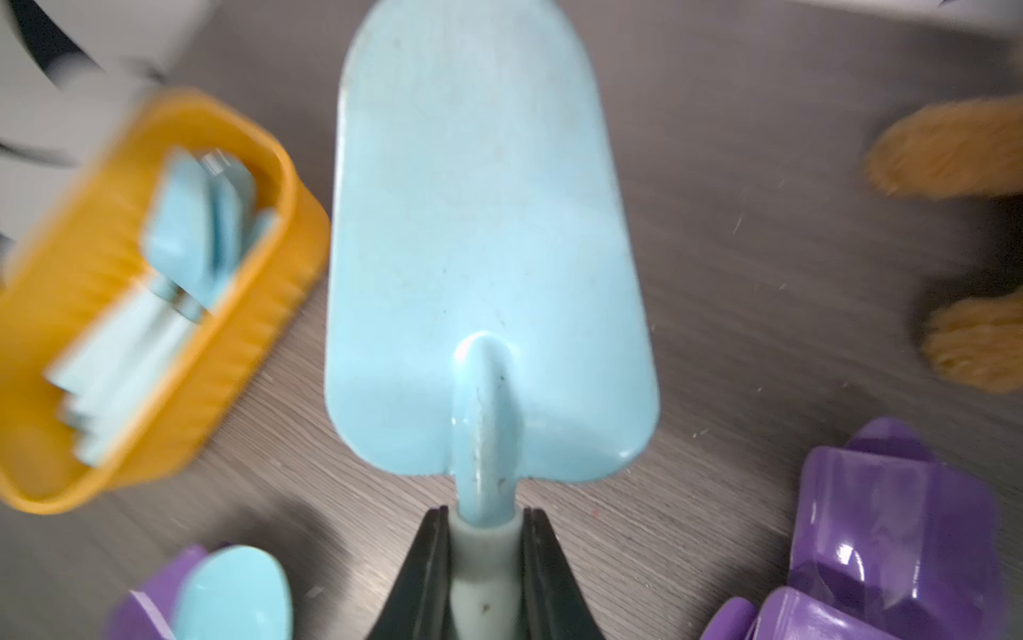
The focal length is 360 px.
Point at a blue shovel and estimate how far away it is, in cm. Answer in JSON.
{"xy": [486, 222], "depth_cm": 8.0}
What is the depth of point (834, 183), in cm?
23.2
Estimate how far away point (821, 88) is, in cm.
24.9
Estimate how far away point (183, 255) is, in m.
0.255
